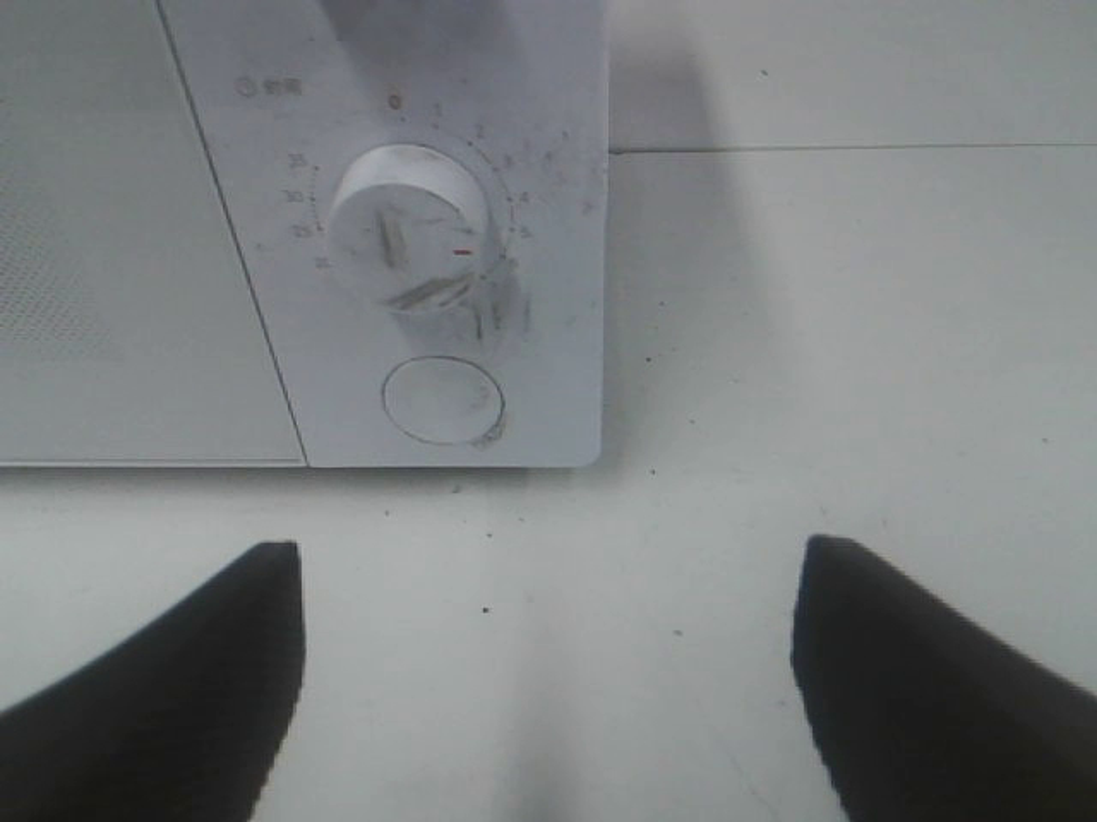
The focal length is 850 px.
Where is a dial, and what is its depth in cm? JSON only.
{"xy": [408, 223], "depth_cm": 19.5}
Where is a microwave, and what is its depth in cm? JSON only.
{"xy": [302, 226], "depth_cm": 21.6}
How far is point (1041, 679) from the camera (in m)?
0.08
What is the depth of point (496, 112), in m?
0.20
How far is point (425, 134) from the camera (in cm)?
19.8
